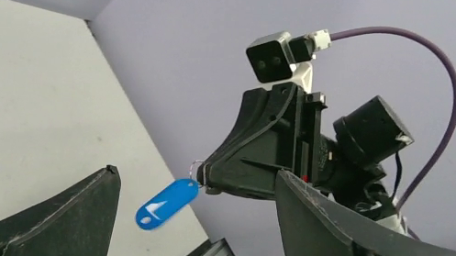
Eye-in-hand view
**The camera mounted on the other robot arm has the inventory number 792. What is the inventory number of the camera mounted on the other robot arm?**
The inventory number of that camera is 792.

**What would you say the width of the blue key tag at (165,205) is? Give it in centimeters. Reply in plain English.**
From the image, the width of the blue key tag at (165,205) is estimated at 1.7 cm.

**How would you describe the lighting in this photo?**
The scene is evenly lit with soft, diffuse light.

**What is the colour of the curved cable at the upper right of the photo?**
Dark purple

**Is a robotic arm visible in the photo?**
Yes, a robotic arm is visible on the right side of the photo.

